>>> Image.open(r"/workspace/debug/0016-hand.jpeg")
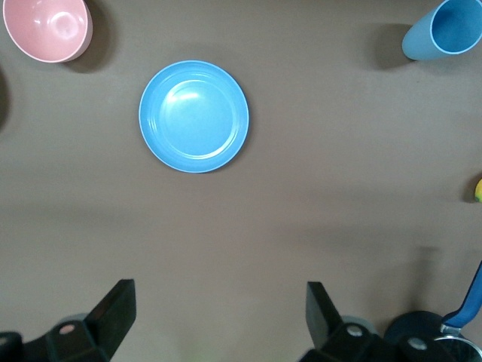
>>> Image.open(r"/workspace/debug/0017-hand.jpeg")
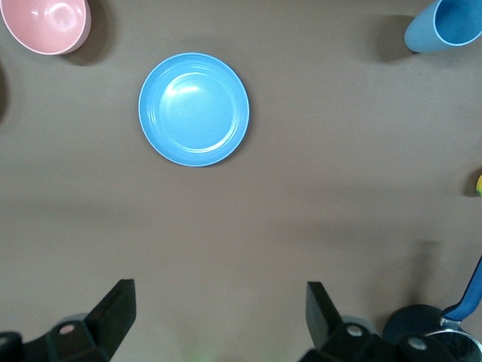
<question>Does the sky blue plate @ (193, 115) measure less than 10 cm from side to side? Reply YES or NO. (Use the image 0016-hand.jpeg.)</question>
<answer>NO</answer>
